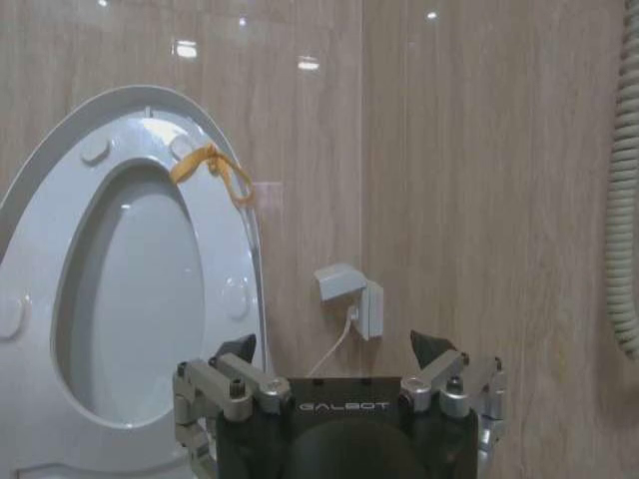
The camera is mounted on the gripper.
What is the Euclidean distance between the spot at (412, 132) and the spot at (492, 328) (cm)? Looks like 30.7 cm.
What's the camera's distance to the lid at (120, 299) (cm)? It's about 50.7 cm away.
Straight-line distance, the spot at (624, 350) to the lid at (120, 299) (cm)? 62.0 cm or so.
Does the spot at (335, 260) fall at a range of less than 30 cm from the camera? No
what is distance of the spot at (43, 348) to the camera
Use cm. Roughly 42.3 cm.
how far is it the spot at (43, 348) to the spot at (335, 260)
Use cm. About 57.8 cm apart.
